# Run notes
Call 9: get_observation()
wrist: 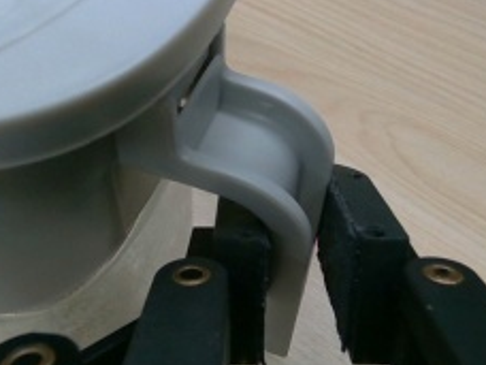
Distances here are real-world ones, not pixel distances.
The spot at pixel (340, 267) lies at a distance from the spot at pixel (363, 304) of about 0.9 cm.
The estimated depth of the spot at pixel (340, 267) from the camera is 8.5 cm.
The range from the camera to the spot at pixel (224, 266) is 7.8 cm.
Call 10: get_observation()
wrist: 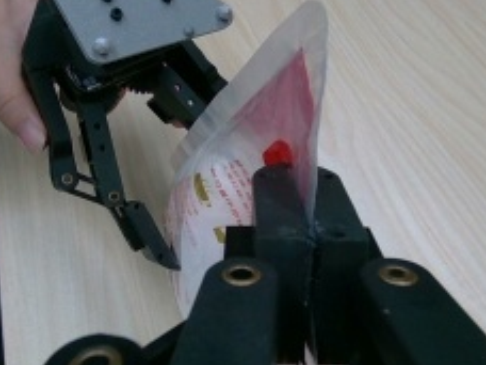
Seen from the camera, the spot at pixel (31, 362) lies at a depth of 26.3 cm.
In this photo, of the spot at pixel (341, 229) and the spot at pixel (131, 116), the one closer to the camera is the spot at pixel (341, 229).
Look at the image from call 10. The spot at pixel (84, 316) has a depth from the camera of 27.6 cm.
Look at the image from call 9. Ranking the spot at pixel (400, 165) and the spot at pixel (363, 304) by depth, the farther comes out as the spot at pixel (400, 165).
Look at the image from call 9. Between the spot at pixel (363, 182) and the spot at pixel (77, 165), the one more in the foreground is the spot at pixel (77, 165).
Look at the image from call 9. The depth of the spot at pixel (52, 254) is 8.1 cm.
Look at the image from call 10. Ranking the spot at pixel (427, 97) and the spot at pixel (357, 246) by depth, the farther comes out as the spot at pixel (427, 97).
